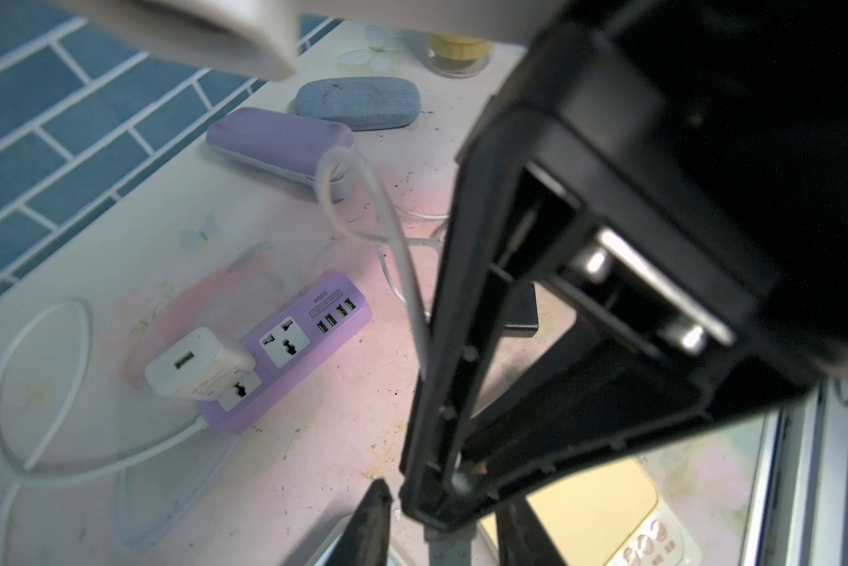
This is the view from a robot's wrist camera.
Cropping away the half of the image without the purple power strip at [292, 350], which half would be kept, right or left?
Left
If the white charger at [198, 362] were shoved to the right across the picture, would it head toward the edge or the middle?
The middle
